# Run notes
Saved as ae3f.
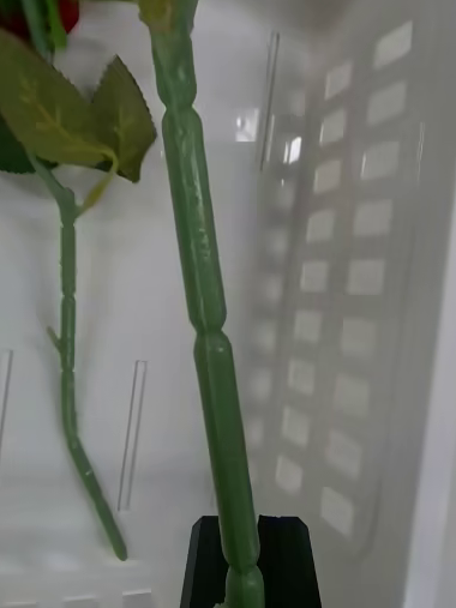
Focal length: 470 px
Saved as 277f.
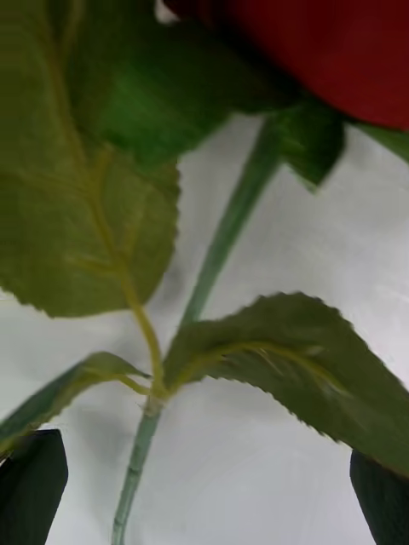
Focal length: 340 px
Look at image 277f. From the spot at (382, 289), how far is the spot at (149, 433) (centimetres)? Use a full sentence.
distance from the spot at (382, 289) to the spot at (149, 433) is roughly 9.6 centimetres
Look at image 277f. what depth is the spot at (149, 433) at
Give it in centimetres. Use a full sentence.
Along the camera's viewing axis, the spot at (149, 433) is 12.7 centimetres out.
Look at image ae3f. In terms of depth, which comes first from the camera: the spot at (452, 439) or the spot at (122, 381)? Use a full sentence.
Of the two, the spot at (452, 439) and the spot at (122, 381), the one nearest the camera is the spot at (452, 439).
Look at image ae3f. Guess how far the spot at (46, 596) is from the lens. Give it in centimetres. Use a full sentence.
The distance between the lens and the spot at (46, 596) is 21.1 centimetres.
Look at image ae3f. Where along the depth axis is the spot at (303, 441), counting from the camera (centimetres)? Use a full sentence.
The camera sees the spot at (303, 441) at a depth of 22.2 centimetres.
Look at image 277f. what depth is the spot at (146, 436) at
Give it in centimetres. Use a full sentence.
Relative to the camera, the spot at (146, 436) sits at a depth of 12.7 centimetres.
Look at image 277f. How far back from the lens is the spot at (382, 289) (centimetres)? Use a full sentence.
The camera's distance to the spot at (382, 289) comes out to 9.7 centimetres.
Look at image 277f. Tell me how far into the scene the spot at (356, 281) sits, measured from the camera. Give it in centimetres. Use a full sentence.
The spot at (356, 281) appears at a camera distance of 9.5 centimetres.
